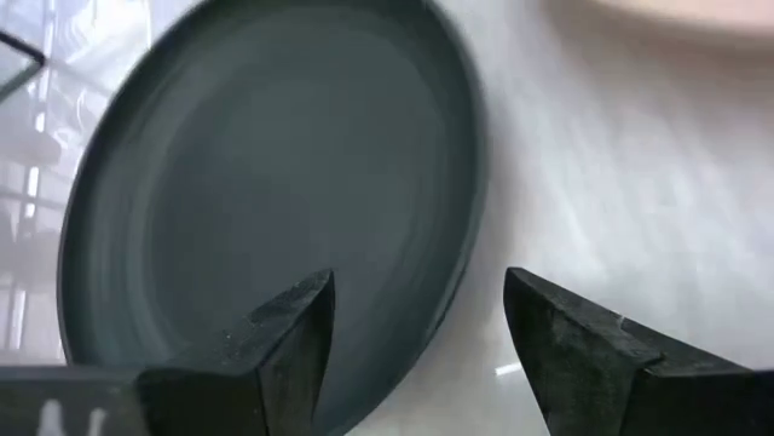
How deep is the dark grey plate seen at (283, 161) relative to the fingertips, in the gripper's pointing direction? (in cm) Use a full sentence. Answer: In the gripper's forward direction, the gap from the tips to the dark grey plate seen at (283, 161) measures 8.3 cm.
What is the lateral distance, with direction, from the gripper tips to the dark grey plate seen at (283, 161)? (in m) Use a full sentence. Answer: Lining my fingers up with the dark grey plate seen at (283, 161) takes a sideways move of 0.060 m left.
